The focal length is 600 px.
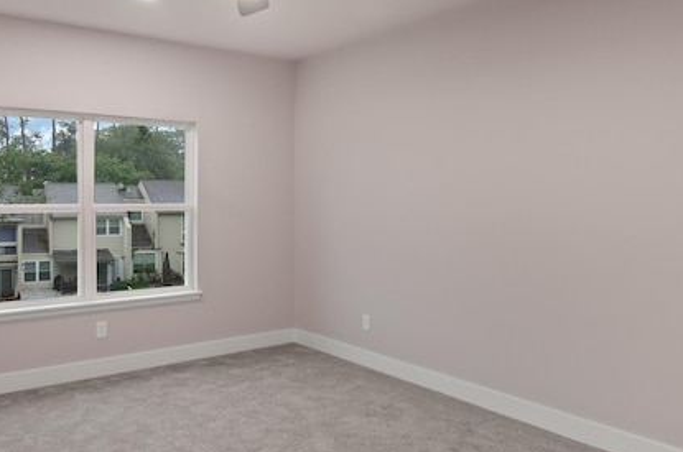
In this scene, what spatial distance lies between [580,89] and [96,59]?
132 inches

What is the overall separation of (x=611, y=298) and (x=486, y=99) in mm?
1442

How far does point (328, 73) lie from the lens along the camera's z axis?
5175 mm

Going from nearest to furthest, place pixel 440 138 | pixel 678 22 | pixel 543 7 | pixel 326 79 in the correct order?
1. pixel 678 22
2. pixel 543 7
3. pixel 440 138
4. pixel 326 79

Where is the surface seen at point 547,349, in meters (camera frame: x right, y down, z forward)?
(1.21, 0.72, 3.65)

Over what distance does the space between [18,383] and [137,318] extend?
0.94 meters

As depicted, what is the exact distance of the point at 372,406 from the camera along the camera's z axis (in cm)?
395

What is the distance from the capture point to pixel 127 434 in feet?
11.2

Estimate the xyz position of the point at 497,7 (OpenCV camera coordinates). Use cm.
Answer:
(99, -139, 383)

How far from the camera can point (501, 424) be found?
146 inches

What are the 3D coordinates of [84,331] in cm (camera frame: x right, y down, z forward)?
(-193, 79, 445)

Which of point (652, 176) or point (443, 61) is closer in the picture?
point (652, 176)

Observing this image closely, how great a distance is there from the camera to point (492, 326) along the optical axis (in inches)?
155

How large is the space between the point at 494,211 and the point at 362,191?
50.8 inches

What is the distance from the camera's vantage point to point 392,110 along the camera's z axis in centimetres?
460

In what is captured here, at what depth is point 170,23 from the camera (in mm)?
4236

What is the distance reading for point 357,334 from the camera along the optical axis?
16.4 ft

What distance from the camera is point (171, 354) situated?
4.87 metres

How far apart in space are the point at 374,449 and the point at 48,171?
304 centimetres

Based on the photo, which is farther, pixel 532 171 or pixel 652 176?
pixel 532 171

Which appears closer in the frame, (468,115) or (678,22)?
(678,22)

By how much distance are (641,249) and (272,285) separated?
3.20 m

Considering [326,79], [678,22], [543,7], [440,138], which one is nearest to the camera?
[678,22]
